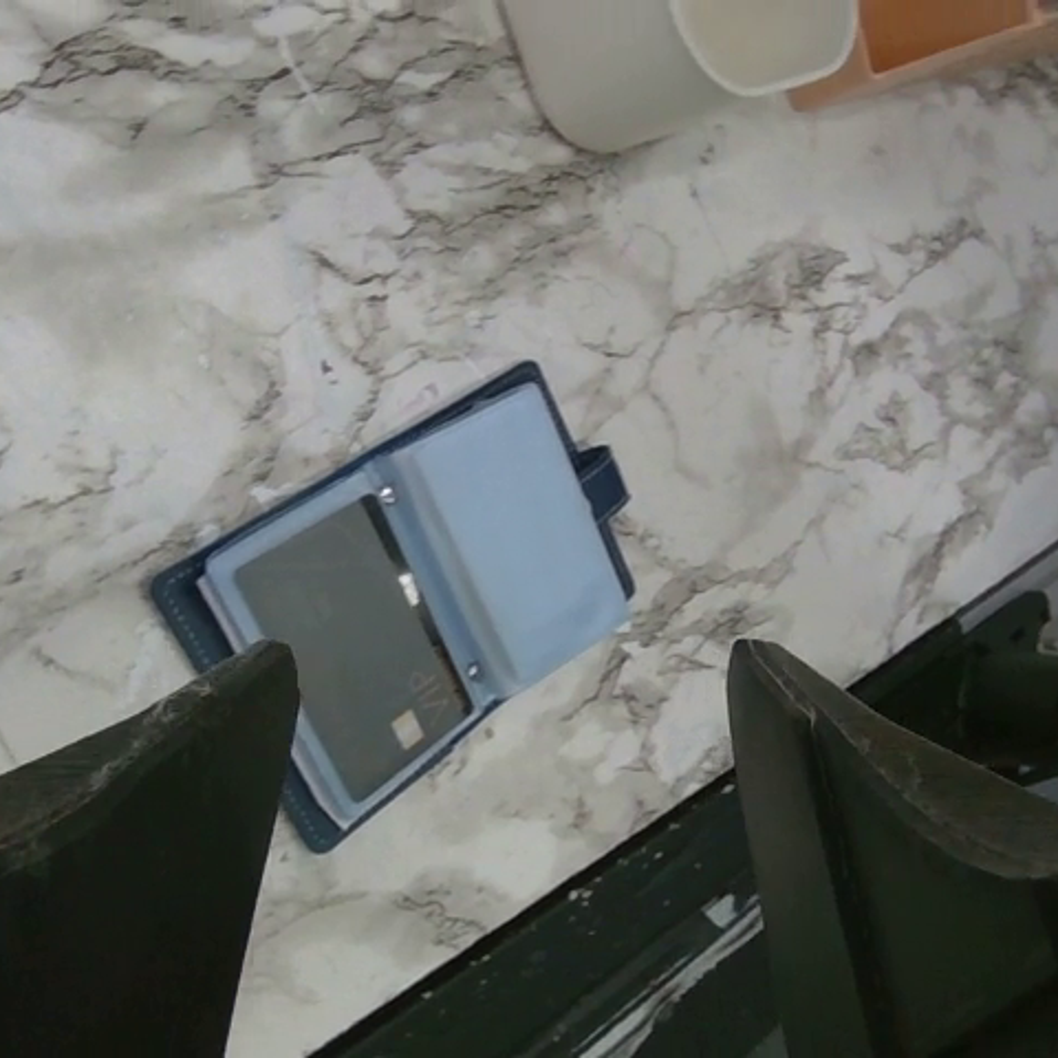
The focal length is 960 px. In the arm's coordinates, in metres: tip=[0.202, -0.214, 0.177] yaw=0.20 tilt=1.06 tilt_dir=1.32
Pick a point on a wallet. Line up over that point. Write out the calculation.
Wallet: pixel (433, 574)
Going straight down, the gripper lands at: (192, 620)
Gap right in the picture ≈ 0.078 m
Gap up in the picture ≈ 0.014 m
Picture right, in the arm's axes = (cos(yaw), sin(yaw)) = (cos(0.20), sin(0.20)) = (0.980, 0.199)
Picture up, in the arm's axes = (-sin(yaw), cos(yaw)) = (-0.199, 0.980)
Move = gap right * picture right + gap up * picture up = 0.078 * (0.980, 0.199) + 0.014 * (-0.199, 0.980) = (0.074, 0.029) m
Goal = tip + move = (0.202, -0.214) + (0.074, 0.029) = (0.276, -0.185) m
Length of the move = sqrt(0.074^2 + 0.029^2) = 0.079 m
Lined up to begin with (within 0.02 m)? 0.079 >= 0.02, so no
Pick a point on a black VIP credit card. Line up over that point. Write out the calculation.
Black VIP credit card: pixel (329, 589)
Going straight down, the gripper lands at: (192, 620)
Gap right in the picture ≈ 0.040 m
Gap up in the picture ≈ 0.009 m
Picture right, in the arm's axes = (cos(yaw), sin(yaw)) = (cos(0.20), sin(0.20)) = (0.980, 0.199)
Picture up, in the arm's axes = (-sin(yaw), cos(yaw)) = (-0.199, 0.980)
Move = gap right * picture right + gap up * picture up = 0.040 * (0.980, 0.199) + 0.009 * (-0.199, 0.980) = (0.037, 0.017) m
Goal = tip + move = (0.202, -0.214) + (0.037, 0.017) = (0.239, -0.197) m
Length of the move = sqrt(0.037^2 + 0.017^2) = 0.041 m
Lined up to begin with (within 0.02 m)? 0.041 >= 0.02, so no
